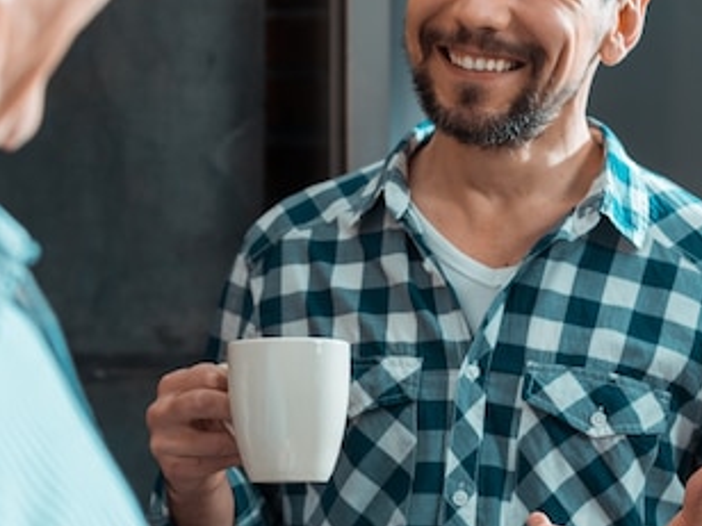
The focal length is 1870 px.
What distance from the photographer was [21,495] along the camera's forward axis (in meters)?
0.60

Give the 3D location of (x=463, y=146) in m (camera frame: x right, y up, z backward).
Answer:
(0.09, 0.10, -1.57)

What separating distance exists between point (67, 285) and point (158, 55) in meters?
0.29

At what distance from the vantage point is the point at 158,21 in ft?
7.09

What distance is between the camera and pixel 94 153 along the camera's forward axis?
2146 mm

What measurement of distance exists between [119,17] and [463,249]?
74 centimetres

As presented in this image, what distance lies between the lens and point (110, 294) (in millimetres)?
2144

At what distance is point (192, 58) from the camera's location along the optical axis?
2.16 meters

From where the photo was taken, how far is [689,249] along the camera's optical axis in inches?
60.0

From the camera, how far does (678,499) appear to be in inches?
57.4

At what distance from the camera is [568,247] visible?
153cm

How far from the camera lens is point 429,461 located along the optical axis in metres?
1.48

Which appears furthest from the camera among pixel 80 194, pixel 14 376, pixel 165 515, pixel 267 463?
pixel 80 194

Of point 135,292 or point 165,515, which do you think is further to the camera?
point 135,292

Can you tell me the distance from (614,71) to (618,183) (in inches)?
23.2

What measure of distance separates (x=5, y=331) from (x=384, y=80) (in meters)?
1.45

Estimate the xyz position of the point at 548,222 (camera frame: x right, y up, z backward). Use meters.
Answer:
(0.16, 0.03, -1.56)

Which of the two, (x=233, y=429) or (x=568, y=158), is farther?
(x=568, y=158)

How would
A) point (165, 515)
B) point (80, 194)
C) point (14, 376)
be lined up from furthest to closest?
point (80, 194)
point (165, 515)
point (14, 376)

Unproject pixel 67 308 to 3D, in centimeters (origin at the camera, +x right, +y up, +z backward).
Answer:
(-33, -5, -214)

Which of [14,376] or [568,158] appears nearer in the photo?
[14,376]

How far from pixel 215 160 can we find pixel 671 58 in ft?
1.74

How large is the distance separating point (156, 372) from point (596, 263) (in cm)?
76
